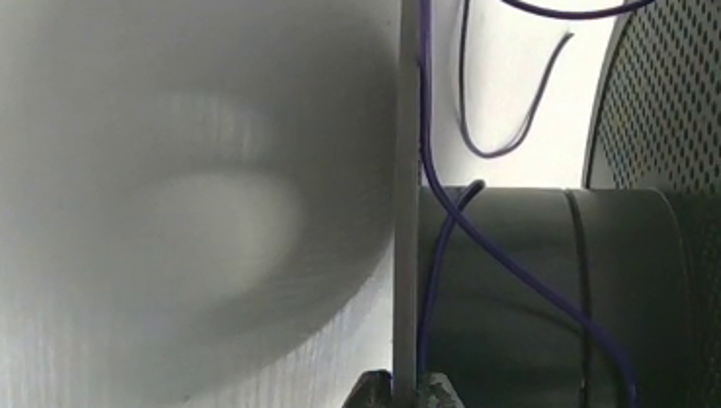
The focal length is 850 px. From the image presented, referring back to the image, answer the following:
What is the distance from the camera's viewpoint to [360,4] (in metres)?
0.26

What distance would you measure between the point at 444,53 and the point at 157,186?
126 mm

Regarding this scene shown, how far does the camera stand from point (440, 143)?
0.32 metres

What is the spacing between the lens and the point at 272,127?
0.818 ft

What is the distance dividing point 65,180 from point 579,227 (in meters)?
0.12

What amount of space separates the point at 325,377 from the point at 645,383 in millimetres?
156

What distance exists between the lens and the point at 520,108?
36.8cm

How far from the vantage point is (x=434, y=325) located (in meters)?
0.19

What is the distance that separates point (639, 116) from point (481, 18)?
0.334 ft

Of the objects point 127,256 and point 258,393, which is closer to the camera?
point 127,256

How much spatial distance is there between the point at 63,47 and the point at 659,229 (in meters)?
0.14

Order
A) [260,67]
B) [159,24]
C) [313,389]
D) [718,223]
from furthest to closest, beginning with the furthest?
[313,389]
[260,67]
[159,24]
[718,223]

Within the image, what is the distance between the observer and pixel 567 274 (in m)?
0.20

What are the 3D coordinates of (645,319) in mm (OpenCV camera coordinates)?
(67, 27, 195)

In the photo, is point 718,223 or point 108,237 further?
point 108,237

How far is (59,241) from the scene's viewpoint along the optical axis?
206 millimetres

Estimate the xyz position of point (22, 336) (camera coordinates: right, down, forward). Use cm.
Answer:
(-8.1, 3.2, 20.7)

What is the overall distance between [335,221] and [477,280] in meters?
0.10

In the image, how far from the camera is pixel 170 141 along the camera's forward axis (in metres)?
0.22

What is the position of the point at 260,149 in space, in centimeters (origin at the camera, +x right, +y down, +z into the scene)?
(-2.8, -1.5, 24.8)

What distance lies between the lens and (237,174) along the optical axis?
245mm

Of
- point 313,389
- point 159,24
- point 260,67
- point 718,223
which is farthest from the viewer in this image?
point 313,389

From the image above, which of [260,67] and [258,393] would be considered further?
[258,393]
